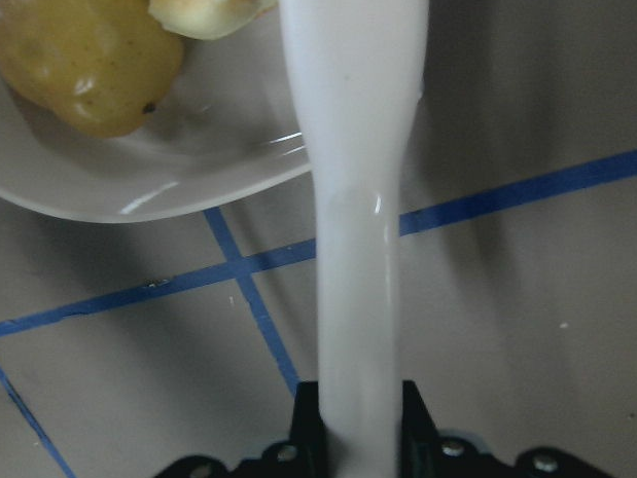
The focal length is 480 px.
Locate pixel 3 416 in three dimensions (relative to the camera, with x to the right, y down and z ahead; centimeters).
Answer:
(-25.1, 14.2, 37.8)

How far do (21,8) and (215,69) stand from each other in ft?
0.238

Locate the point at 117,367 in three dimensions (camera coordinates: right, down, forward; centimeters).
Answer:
(-13.1, 8.4, 31.1)

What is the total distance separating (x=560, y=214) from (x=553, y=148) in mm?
27

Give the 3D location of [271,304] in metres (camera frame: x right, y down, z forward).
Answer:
(-0.025, 0.035, 0.253)

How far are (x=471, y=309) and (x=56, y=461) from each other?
35.6 centimetres

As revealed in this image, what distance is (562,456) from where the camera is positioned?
10.5 centimetres

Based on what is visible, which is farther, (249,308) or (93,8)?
(249,308)

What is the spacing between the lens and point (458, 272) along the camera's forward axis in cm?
21.5

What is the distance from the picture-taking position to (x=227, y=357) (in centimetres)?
27.8

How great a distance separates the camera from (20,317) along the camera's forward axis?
1.046 feet

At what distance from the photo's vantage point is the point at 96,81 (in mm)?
175

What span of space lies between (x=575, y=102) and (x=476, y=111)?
3.4 cm

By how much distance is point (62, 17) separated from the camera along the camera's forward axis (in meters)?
0.165

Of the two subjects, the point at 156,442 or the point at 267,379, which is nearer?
the point at 267,379

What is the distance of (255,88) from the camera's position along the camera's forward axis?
0.205 metres

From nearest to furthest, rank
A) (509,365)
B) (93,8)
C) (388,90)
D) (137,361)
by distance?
(388,90), (93,8), (509,365), (137,361)

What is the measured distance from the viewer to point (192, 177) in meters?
0.231

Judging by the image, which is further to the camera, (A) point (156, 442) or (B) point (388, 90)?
(A) point (156, 442)

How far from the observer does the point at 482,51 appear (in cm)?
17.6

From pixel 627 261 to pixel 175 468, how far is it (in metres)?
0.183

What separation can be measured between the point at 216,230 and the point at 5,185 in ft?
0.306

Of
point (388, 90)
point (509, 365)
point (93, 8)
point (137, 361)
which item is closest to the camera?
point (388, 90)
